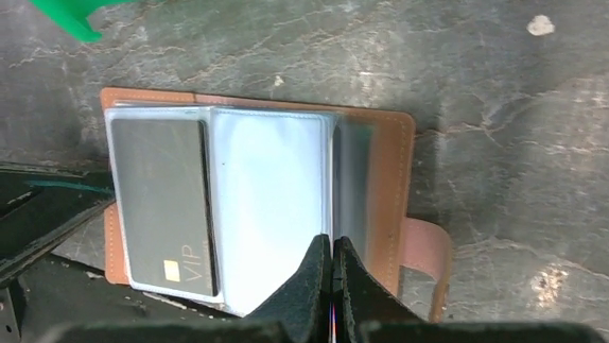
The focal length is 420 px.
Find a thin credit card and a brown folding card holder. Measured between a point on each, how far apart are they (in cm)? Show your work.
Thin credit card: pixel (159, 160), depth ≈ 19.5 cm
Brown folding card holder: pixel (406, 242), depth ≈ 17.0 cm
Difference across the image ≈ 11.8 cm
Depth difference = 19.5 − 17.0 = 2.5 cm
Straight-line distance = √(difference across the image² + depth difference²) = √(11.8² + 2.5²) = 12.1 cm
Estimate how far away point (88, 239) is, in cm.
25.3
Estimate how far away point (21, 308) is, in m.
0.297
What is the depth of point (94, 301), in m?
0.267
